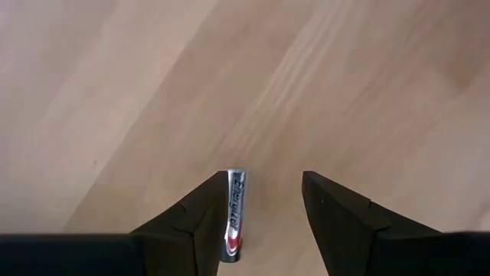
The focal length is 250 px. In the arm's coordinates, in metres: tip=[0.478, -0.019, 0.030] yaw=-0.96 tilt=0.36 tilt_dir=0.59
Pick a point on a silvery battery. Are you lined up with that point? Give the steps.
Silvery battery: pixel (237, 175)
Where the gripper would land: (265, 175)
Error right in the image ≈ -0.014 m
Error up in the image ≈ 0.000 m
Image right, in the arm's axes = (cos(yaw), sin(yaw)) = (cos(-0.96), sin(-0.96)) = (0.574, -0.819)
Image up, in the arm's axes = (-sin(yaw), cos(yaw)) = (0.819, 0.574)
Move = error right × image right + error up × image up = -0.014 × (0.574, -0.819) + 0.000 × (0.819, 0.574) = (-0.008, 0.011) m
Goal = tip + move = (0.478, -0.019) + (-0.008, 0.011) = (0.470, -0.008) m
Length of the move = √((-0.008)² + 0.011²) = 0.014 m
Lined up (within 0.02 m)? 0.014 < 0.02, so yes
